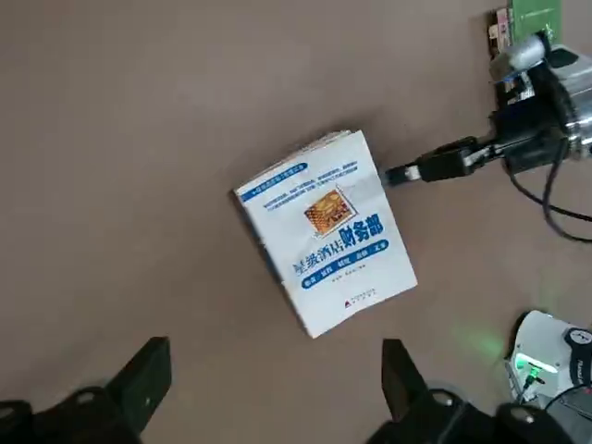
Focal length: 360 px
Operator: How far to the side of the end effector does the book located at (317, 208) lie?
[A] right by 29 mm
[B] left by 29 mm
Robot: A
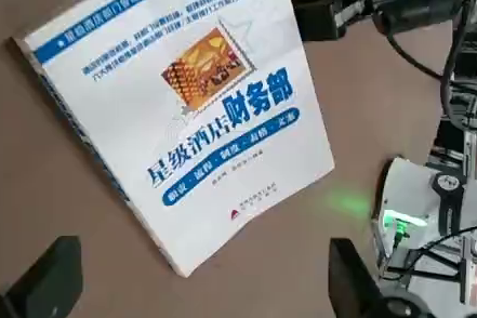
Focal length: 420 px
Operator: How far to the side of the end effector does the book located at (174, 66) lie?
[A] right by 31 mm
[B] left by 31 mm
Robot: B
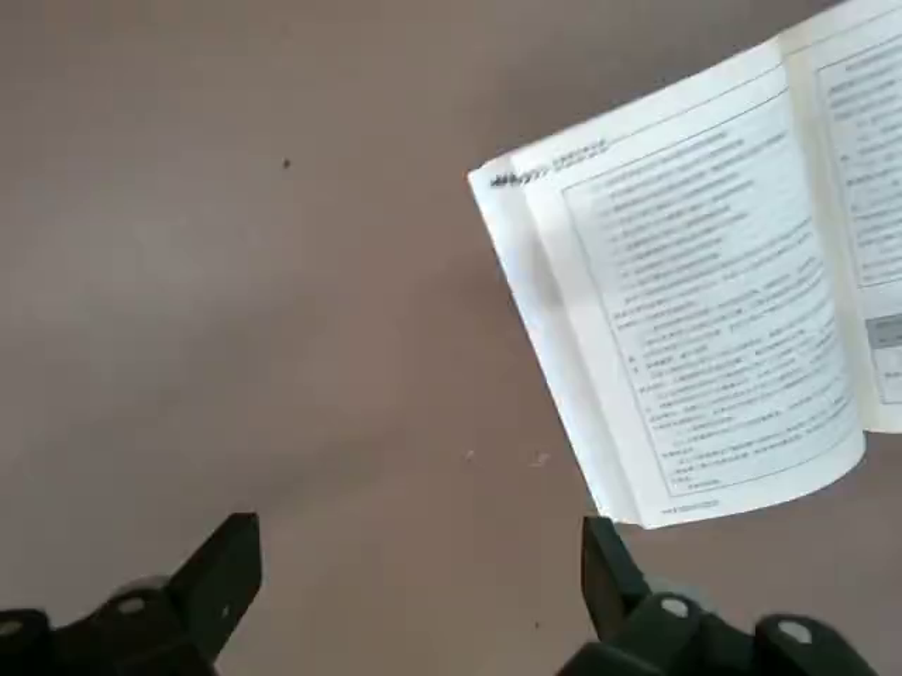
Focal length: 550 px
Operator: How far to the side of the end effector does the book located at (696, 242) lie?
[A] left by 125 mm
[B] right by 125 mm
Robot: B
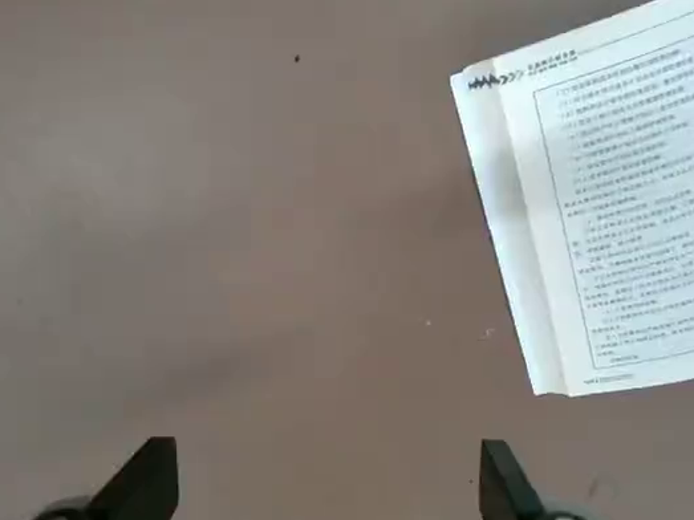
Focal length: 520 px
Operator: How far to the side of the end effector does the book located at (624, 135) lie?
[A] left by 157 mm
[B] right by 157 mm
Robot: B
